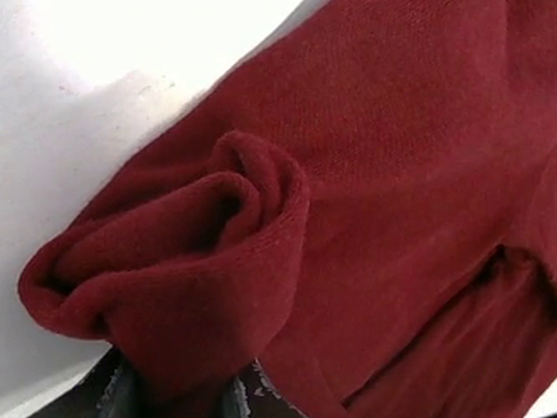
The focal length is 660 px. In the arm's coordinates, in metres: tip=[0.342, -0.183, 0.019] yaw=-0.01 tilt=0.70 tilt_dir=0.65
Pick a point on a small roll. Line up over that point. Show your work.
Small roll: pixel (180, 260)
Going straight down, the gripper lands at: (185, 350)
Offset right in the picture ≈ -0.003 m
Offset up in the picture ≈ 0.026 m
Picture right, in the arm's axes = (cos(yaw), sin(yaw)) = (cos(-0.01), sin(-0.01)) = (1.000, -0.010)
Picture up, in the arm's axes = (-sin(yaw), cos(yaw)) = (0.010, 1.000)
Move = offset right * picture right + offset up * picture up = -0.003 * (1.000, -0.010) + 0.026 * (0.010, 1.000) = (-0.003, 0.026) m
Goal = tip + move = (0.342, -0.183) + (-0.003, 0.026) = (0.339, -0.157) m
Length of the move = sqrt((-0.003)^2 + 0.026^2) = 0.026 m
Lined up before moving (within 0.02 m)? 0.026 >= 0.02, so no
